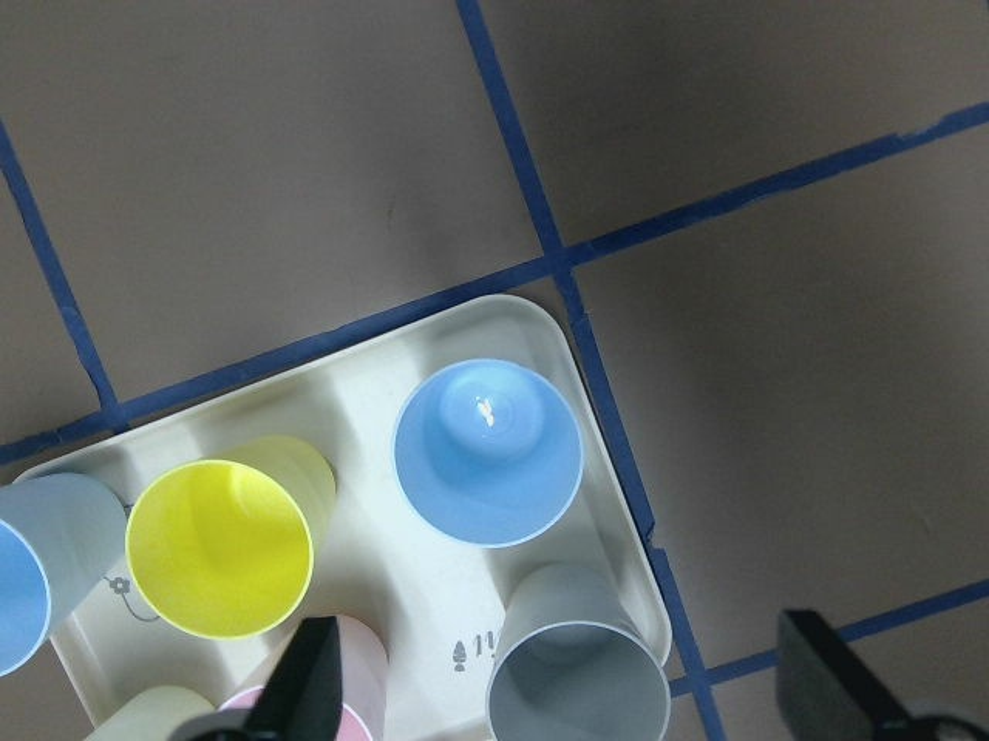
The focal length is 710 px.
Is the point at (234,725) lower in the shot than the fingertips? Yes.
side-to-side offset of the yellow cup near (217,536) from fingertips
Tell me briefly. 5.5 in left.
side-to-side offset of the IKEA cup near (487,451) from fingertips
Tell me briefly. 0.7 in left.
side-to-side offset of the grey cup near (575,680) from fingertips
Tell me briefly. 1.0 in right.
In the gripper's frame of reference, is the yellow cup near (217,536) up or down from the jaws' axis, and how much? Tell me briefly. Move the gripper 1.4 in down.
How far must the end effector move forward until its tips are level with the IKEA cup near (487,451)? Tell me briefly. 7.6 in from the fingertips.
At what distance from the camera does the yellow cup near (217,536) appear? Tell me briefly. Maybe 12.8 in.
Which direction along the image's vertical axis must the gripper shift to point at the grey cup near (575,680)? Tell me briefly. Should be down.
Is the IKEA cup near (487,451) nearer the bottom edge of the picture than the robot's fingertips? No.
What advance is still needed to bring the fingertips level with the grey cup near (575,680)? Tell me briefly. About 6.9 in.
